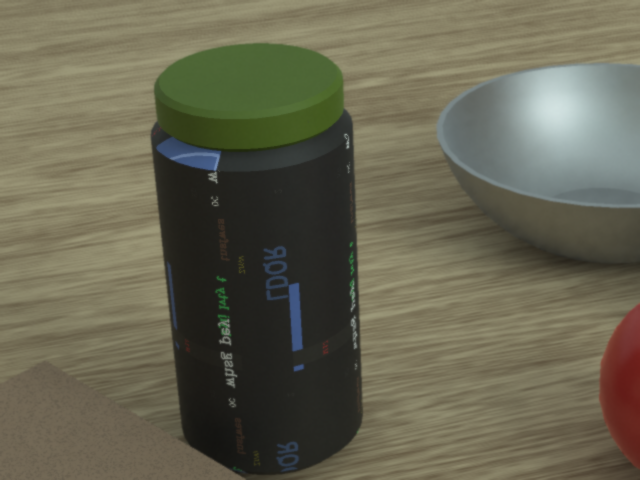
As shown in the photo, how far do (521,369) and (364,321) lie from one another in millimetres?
78

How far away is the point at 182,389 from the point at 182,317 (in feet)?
0.120

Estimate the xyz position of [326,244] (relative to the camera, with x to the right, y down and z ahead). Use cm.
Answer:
(0.2, 0.2, 51.8)

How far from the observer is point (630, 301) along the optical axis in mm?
662

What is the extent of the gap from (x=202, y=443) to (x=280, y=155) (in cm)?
12.9

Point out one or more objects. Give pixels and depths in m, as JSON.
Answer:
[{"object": "jar", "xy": [260, 254], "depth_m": 0.508}]

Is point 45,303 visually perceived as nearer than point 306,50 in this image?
No

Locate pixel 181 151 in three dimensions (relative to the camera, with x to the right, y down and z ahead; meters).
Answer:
(-0.048, -0.030, 0.502)

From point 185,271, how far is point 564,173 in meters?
0.300

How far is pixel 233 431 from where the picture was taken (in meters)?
0.547

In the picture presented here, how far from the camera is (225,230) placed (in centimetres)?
50.5

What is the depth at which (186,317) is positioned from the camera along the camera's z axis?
0.535 m

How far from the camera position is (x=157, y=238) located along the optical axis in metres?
0.734

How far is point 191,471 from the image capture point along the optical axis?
1.744 feet

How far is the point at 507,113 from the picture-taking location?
76.2cm

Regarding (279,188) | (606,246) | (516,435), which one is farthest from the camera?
(606,246)

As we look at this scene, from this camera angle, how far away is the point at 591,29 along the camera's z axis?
37.99 inches

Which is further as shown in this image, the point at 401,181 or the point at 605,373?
the point at 401,181
